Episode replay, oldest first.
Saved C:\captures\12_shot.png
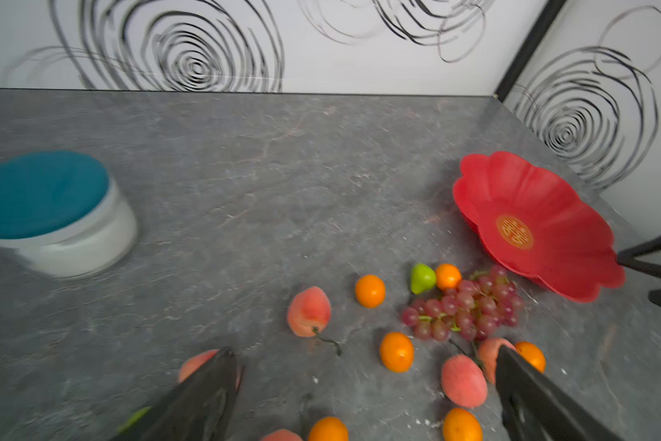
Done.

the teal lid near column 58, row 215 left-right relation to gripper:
Left.
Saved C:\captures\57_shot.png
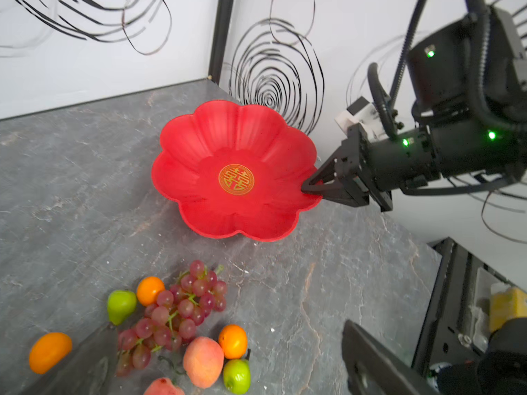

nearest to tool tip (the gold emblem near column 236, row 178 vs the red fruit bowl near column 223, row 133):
The gold emblem.
